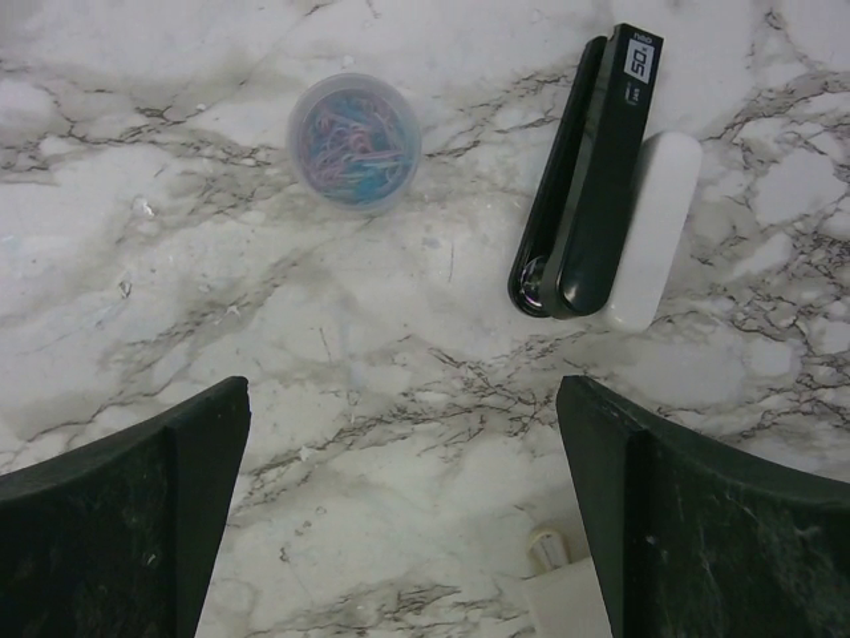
<question>Which way to the marble near [173, 265] from the tool tip, left or right?</question>
<answer>Left.</answer>
<question>Is the marble near [173, 265] beyond where the jaws end up after a 200 millimeters advance along their pointing direction?</question>
<answer>No.</answer>
